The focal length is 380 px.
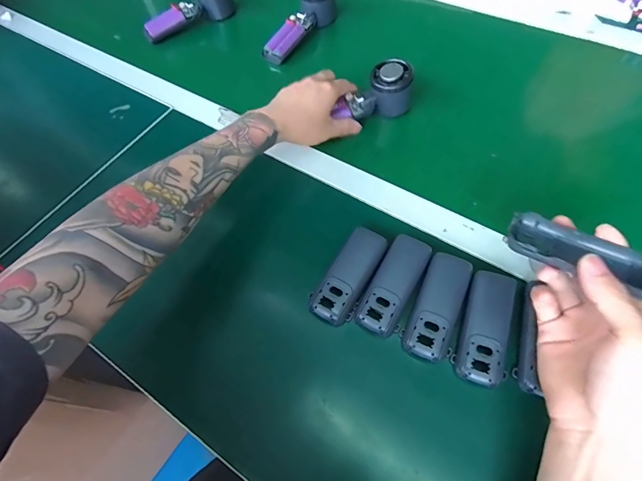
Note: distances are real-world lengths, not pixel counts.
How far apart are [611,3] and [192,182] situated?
0.699m

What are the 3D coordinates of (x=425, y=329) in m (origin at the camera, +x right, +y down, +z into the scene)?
(0.099, 0.084, 0.362)

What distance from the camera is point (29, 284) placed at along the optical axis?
251 millimetres

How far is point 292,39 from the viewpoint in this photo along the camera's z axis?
598 millimetres

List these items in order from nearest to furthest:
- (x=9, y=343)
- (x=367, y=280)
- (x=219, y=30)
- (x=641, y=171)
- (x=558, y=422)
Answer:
(x=9, y=343), (x=558, y=422), (x=367, y=280), (x=219, y=30), (x=641, y=171)

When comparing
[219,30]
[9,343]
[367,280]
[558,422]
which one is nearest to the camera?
[9,343]

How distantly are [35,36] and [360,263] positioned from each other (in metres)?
0.860

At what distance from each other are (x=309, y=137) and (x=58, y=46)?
72.9 centimetres

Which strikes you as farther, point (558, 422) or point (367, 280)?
point (367, 280)

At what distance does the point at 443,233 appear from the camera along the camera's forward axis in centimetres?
43.0

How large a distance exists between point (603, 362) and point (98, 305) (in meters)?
0.358

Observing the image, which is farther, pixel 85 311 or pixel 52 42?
pixel 52 42

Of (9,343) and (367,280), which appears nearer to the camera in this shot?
(9,343)

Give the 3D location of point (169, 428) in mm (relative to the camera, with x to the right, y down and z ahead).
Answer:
(-358, 442, 897)

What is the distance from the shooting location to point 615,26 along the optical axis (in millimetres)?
579

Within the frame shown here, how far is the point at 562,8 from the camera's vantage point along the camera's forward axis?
1.993 ft

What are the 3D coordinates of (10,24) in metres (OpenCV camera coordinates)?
(-0.606, -0.422, 0.743)

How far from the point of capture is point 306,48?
630mm

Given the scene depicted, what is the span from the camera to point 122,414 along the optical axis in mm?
696

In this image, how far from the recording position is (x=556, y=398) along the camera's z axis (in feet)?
0.908

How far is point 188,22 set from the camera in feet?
2.145

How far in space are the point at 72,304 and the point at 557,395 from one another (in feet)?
1.155

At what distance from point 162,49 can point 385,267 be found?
574mm
